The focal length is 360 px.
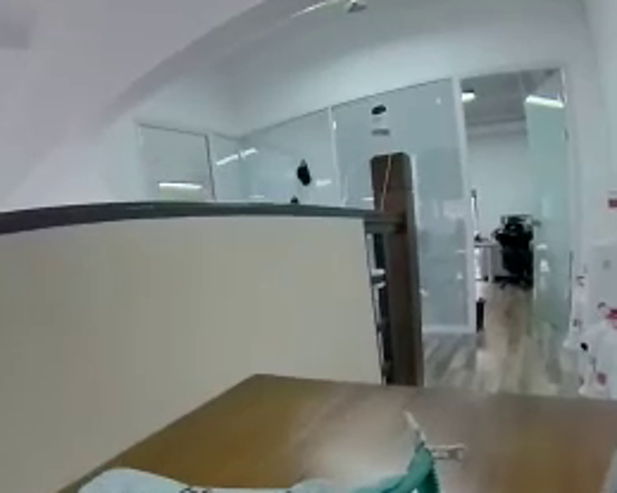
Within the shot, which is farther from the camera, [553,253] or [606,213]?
[553,253]

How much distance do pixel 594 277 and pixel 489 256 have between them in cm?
191.5

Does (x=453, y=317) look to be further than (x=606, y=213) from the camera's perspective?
Yes

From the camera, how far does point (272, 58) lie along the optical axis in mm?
3947

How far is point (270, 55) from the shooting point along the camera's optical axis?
3947 millimetres

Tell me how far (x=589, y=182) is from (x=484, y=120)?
1487mm

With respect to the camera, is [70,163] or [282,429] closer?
[282,429]

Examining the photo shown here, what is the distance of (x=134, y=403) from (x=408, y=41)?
3771 mm

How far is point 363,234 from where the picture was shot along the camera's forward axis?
1000 millimetres

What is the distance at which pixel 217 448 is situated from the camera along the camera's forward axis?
1.064 ft

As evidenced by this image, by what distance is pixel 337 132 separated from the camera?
151.08 inches

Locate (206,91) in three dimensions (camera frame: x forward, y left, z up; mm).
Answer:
(4111, 1130, 1741)

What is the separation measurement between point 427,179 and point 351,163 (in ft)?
2.588

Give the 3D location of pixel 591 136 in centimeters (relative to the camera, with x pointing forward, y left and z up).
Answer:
(248.2, -219.2, 104.4)

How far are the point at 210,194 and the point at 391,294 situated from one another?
316.1 cm

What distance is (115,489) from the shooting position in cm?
16.3

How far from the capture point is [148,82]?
98.75 inches

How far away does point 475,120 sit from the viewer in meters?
3.710

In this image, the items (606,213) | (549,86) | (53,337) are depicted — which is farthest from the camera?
(549,86)

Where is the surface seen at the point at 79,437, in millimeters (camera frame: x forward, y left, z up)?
(312, 247, -178)

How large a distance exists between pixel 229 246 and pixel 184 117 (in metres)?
3.718

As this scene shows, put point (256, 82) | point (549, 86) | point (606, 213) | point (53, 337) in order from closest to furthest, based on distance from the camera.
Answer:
1. point (53, 337)
2. point (606, 213)
3. point (549, 86)
4. point (256, 82)

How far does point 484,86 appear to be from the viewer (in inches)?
128.53
